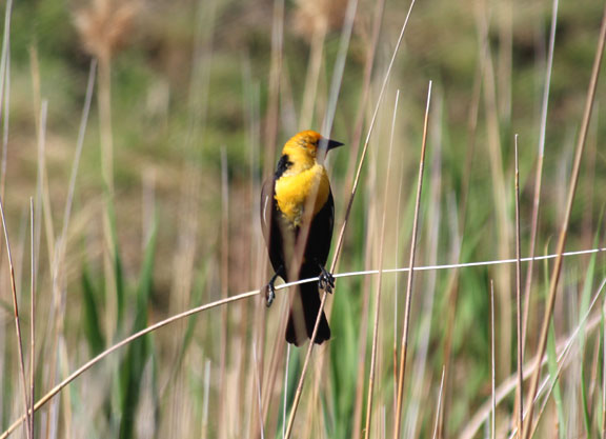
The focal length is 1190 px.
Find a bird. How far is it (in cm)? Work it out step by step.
Location: (297, 220)
Edges: (299, 134), (301, 342)
Span in the image = sqrt((301 - 299)^2 + (342 - 134)^2) = 208 px
Real span ≈ 23.8 cm
Depth = focal length * real span / span in the image = 1190 * 23.8 / 208 = 136.2 cm
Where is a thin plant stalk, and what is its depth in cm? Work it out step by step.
Location: (409, 277)
Edges: (394, 438), (428, 87)
Span in the image = sqrt((428 - 394)^2 + (438 - 87)^2) = 353 px
Real span ≈ 32.2 cm
Depth = focal length * real span / span in the image = 1190 * 32.2 / 353 = 108.5 cm
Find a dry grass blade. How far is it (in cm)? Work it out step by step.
Location: (518, 299)
Edges: (516, 135), (520, 430)
Span in the image = sqrt((520 - 516)^2 + (430 - 135)^2) = 295 px
Real span ≈ 27.4 cm
Depth = focal length * real span / span in the image = 1190 * 27.4 / 295 = 110.5 cm
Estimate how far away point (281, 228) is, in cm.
138.3
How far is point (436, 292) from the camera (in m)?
1.492
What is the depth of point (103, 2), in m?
1.721
